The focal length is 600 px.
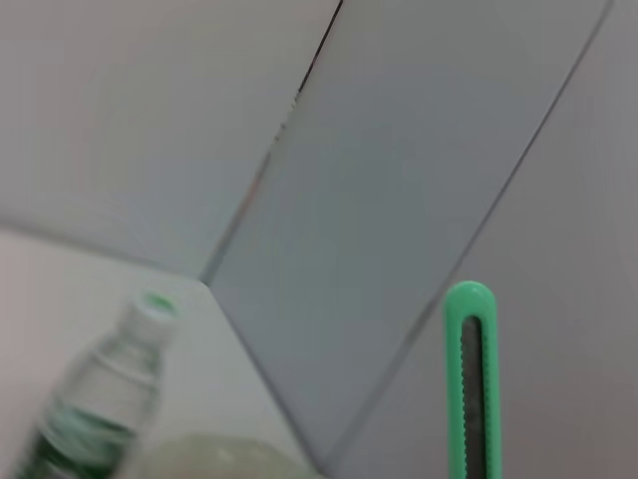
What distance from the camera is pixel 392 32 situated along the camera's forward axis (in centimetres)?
74.3

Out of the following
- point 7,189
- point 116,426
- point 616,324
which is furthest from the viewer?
point 7,189

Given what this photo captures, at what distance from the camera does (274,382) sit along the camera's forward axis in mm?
719

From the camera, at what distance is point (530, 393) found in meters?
0.469

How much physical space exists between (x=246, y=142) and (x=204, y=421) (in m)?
0.429

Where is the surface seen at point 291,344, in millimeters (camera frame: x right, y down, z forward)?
(-41, 123, 717)

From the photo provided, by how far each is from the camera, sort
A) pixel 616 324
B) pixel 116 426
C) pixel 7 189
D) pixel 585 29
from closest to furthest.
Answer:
pixel 116 426, pixel 616 324, pixel 585 29, pixel 7 189

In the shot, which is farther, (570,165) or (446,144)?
(446,144)

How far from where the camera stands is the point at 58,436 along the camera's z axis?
36.3cm

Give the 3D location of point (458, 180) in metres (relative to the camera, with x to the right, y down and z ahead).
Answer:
(0.129, -0.059, 0.590)

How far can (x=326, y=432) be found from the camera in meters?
0.627

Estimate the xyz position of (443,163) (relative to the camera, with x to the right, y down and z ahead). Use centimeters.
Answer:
(11.9, -7.9, 61.3)

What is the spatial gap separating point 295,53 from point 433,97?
279 millimetres

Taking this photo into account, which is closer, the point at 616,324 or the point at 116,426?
the point at 116,426

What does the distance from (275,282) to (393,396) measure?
263mm

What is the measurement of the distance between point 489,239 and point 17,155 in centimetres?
58.9

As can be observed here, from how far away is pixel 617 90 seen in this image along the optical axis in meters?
0.485

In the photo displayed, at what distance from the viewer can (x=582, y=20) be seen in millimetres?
525

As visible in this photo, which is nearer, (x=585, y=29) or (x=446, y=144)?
(x=585, y=29)

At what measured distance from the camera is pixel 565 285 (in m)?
0.474

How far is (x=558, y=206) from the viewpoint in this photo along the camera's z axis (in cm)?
49.7

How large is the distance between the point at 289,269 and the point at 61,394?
0.419 m

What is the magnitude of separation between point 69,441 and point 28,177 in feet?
1.700
